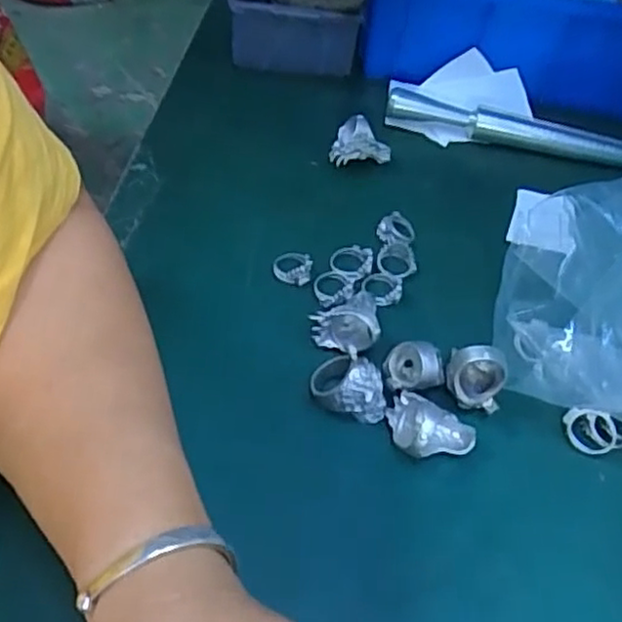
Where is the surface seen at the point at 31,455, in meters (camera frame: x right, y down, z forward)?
(-0.096, 0.050, 0.236)

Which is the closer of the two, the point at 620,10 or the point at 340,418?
the point at 340,418

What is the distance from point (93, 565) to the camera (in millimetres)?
206

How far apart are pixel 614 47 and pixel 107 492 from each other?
16.89 inches

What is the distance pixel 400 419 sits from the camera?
318 mm

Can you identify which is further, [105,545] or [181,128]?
[181,128]

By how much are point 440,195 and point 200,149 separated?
160 mm

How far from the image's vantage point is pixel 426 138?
46.7 cm

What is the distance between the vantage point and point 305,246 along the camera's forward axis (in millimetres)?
387

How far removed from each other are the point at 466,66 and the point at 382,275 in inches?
7.52

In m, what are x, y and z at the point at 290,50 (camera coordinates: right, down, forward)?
(-0.015, -0.192, 0.490)

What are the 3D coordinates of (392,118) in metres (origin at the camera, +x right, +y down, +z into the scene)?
(0.056, -0.133, 0.463)

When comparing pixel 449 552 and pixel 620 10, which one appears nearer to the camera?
pixel 449 552

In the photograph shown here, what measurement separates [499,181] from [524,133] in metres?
0.039

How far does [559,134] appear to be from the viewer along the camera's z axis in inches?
17.71

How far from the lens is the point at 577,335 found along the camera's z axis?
1.058 feet

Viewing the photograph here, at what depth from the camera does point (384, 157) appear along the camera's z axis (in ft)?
1.423

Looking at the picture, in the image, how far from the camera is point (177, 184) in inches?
16.43

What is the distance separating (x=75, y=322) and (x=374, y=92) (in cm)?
30.5

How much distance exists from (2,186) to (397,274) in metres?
0.220

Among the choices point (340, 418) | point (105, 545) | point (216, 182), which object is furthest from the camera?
point (216, 182)

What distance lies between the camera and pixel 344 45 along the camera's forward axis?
483mm

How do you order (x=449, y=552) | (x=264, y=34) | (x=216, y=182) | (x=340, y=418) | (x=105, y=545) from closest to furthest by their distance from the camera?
(x=105, y=545), (x=449, y=552), (x=340, y=418), (x=216, y=182), (x=264, y=34)
